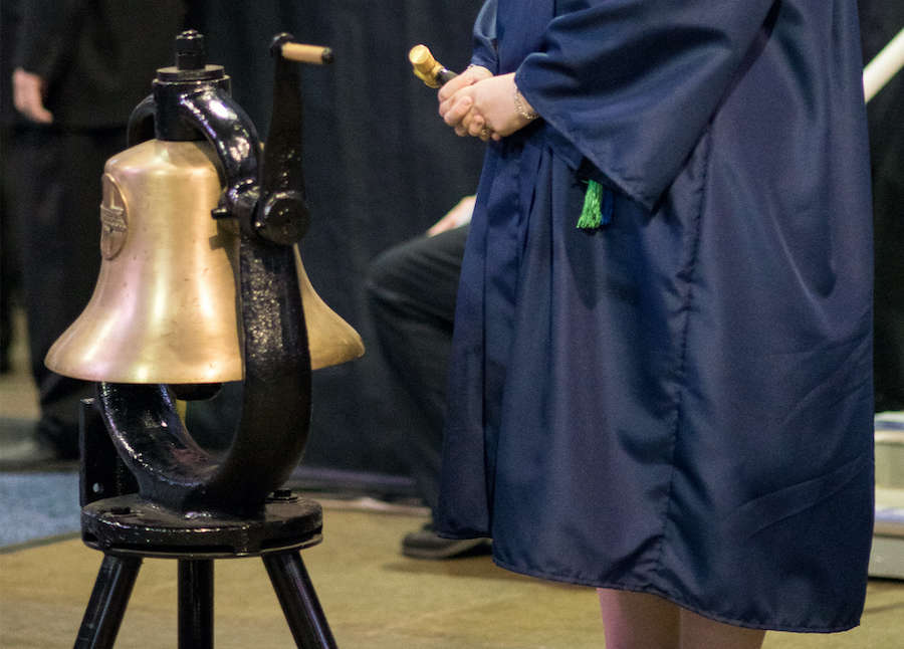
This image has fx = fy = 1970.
**What's the range from the camera to the bell lever handle located at (286,146)? Use a full sentence.**
In camera coordinates, the bell lever handle located at (286,146) has a depth of 6.3 feet.

**how long the bell lever handle located at (286,146) in real life
Use a full sentence.**
Physically, the bell lever handle located at (286,146) is about 0.7 feet in length.

**How much distance separates the camera from the dark trousers located at (59,254)? Use a full sentence.**
Along the camera's viewing axis, the dark trousers located at (59,254) is 14.1 feet out.

**How far is the brass bell from where the picture was taken? Use a full sentence.**
The brass bell sits 6.6 feet from the camera.

